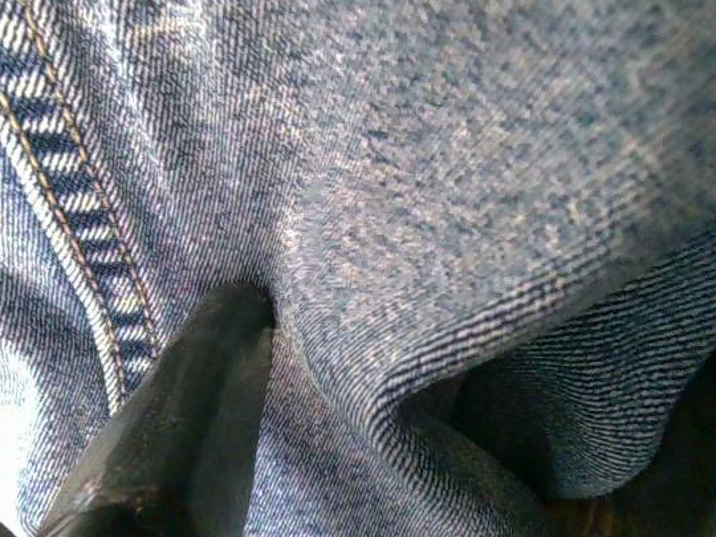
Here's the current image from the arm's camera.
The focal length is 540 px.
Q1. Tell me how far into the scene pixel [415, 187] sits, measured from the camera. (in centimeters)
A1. 5.9 cm

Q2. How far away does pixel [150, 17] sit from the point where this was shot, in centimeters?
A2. 7.2 cm

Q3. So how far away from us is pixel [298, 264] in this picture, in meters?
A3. 0.082 m

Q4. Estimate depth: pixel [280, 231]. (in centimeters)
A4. 8.5 cm

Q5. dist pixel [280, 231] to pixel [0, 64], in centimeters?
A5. 4.5 cm

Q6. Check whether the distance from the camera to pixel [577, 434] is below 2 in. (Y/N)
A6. N

